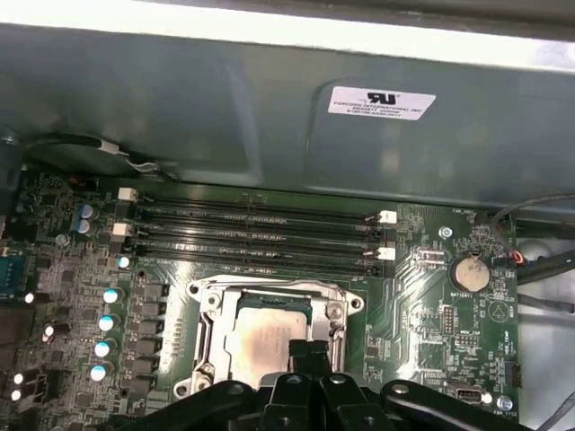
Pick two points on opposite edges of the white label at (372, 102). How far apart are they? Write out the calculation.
Actual span ≈ 3.0 cm
Edge pixels: (331, 99), (426, 107)
Apparent span = √((426 − 331)² + (107 − 99)²) = 95 px
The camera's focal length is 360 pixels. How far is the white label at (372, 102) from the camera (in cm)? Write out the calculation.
Depth = focal length × actual span / apparent span = 360 × 3.0 / 95 = 11.4 cm
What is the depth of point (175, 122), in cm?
14.1
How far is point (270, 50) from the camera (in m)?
0.088
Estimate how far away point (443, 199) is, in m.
0.213
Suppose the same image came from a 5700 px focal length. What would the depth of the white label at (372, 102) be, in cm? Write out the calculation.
Depth = focal length × actual span / apparent span = 5700 × 3.0 / 95 = 180.0 cm
